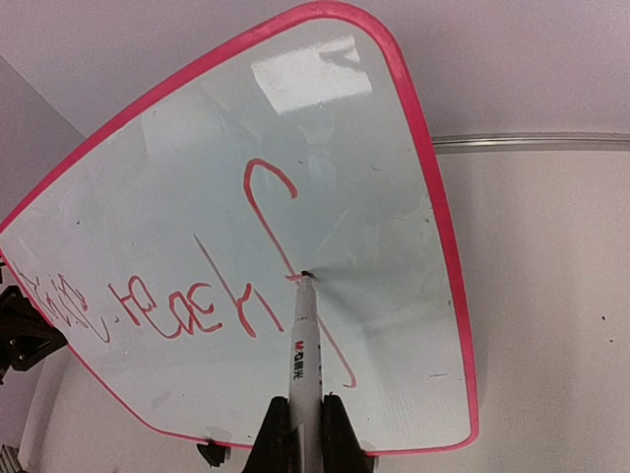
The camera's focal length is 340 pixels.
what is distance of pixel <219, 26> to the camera The camera is 360 millimetres from pixel <219, 26>.
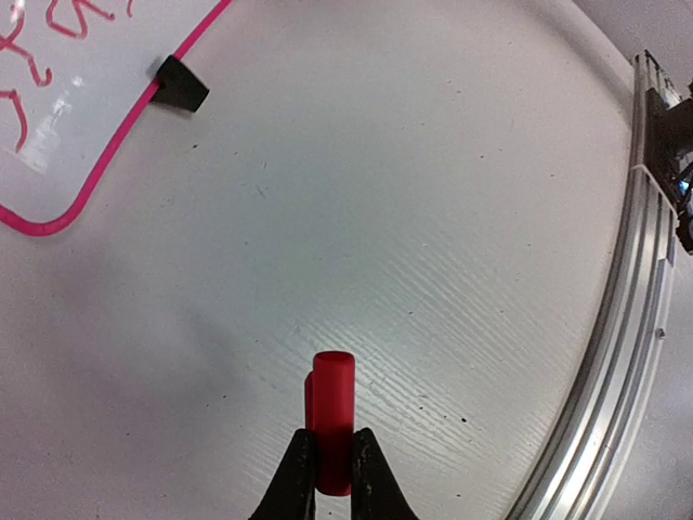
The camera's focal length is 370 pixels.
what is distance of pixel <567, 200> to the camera The camera is 259 millimetres from pixel <567, 200>.
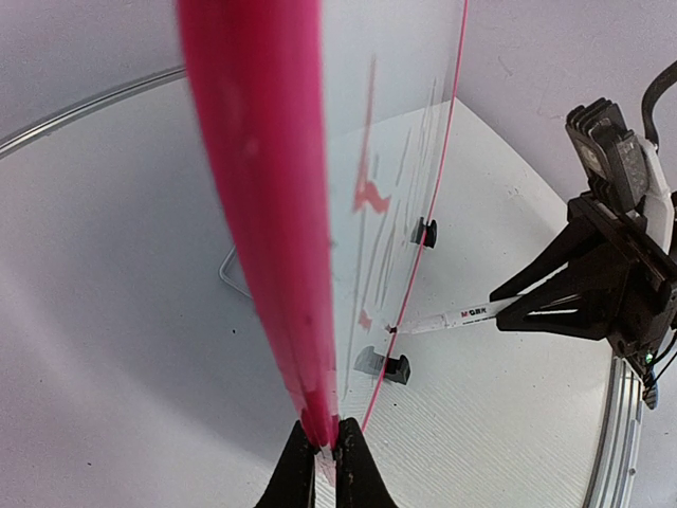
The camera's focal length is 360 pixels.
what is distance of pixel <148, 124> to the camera The camera is 329 millimetres from pixel <148, 124>.
